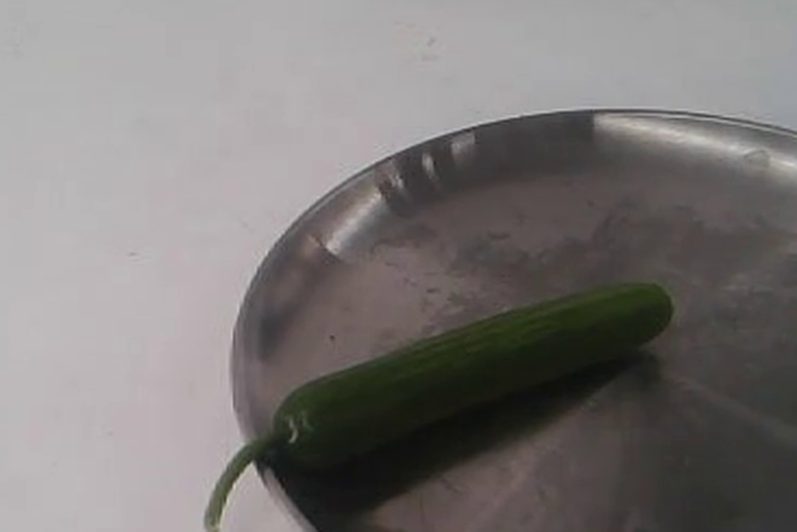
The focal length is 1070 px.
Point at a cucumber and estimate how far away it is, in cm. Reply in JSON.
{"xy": [473, 369], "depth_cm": 30.8}
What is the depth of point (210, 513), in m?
0.29
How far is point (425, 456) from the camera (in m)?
0.30
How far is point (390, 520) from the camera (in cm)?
28.9
